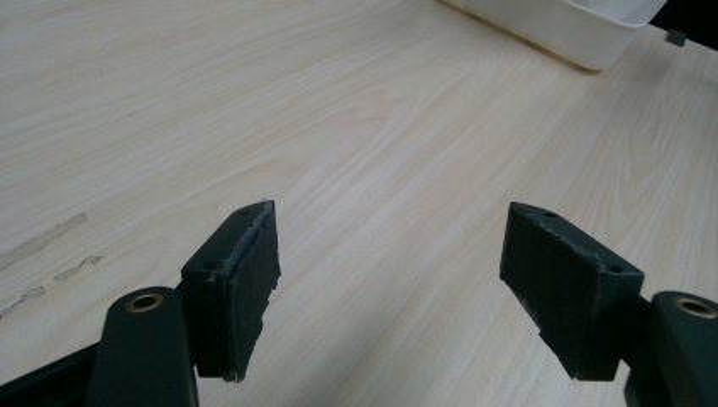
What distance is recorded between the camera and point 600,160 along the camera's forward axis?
278mm

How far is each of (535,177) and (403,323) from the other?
0.15 metres

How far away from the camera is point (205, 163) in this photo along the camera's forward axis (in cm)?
21.4

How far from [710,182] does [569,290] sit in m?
0.31

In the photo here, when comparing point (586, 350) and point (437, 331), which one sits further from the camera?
point (437, 331)

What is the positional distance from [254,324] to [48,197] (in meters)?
0.17

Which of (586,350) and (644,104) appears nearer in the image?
(586,350)

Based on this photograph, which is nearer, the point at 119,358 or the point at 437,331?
the point at 119,358

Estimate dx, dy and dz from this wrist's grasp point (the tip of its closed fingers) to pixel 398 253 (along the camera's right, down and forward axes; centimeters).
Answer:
(1.2, 1.9, 8.3)

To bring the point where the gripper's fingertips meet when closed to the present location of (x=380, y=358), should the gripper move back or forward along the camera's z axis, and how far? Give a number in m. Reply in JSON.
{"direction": "forward", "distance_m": 0.048}

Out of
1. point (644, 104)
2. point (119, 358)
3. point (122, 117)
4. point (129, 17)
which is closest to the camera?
point (119, 358)

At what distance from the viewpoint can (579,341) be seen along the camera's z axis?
7.4 cm

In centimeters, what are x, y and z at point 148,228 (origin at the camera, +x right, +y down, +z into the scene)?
(-10.6, 1.2, 18.3)

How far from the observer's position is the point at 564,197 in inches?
9.64

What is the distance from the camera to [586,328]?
7.2cm

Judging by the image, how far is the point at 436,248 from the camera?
0.665 feet

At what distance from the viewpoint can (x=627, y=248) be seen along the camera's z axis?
22.5cm

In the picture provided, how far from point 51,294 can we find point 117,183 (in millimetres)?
63

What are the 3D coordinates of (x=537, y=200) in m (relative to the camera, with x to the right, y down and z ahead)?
(0.116, -0.002, 0.239)

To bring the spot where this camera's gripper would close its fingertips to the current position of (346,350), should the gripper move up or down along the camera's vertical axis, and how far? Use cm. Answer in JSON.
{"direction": "down", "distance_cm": 5.7}

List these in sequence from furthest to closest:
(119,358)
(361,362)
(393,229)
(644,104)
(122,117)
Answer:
(644,104) → (122,117) → (393,229) → (361,362) → (119,358)

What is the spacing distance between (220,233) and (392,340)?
11.2cm

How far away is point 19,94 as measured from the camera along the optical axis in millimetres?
225

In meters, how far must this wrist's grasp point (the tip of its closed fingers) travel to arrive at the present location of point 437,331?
0.08

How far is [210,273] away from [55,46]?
297 millimetres

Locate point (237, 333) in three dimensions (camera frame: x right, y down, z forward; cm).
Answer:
(-2.3, 2.5, 7.1)

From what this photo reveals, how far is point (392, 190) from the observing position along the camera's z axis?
0.23 metres
